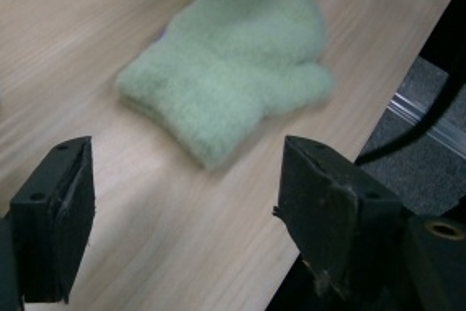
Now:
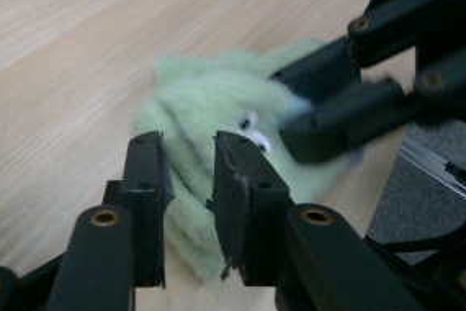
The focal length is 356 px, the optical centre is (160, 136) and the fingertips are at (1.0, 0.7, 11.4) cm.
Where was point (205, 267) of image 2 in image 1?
[208, 158]
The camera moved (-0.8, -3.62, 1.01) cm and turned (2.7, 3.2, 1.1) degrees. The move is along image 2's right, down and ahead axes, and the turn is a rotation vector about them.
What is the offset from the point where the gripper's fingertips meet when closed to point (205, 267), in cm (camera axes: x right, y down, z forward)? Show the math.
In image 1: (208, 158)
Lens distortion: small
With the camera's turn undone = (208, 158) rotated by (-2.7, -3.2, -1.1) degrees = (189, 174)
Parallax in y = 174 - 267 = -93 px
Pixels from centre = 174 - 136 = 38 px
Depth = (focal length * move down - pixels from centre * move ahead) / parallax = (356 * (-3.62) - 38 * 1.01) / (-93) = (-1288.72 - 38.38) / (-93) = -1327.1 / (-93) = 14.3 cm
Right of the camera = (x - centre x) * depth / focal length = (205 - 160) * 14.3 / 356 = 1.8 cm
Down from the camera = (y - centre y) * depth / focal length = (267 - 136) * 14.3 / 356 = 5.3 cm
From the fingertips = (right, down, depth) - fingertips = (1.8, 5.3, 14.3) - (1.0, 0.7, 11.4) = (0.8, 4.6, 2.9) cm
Between the fingers? no
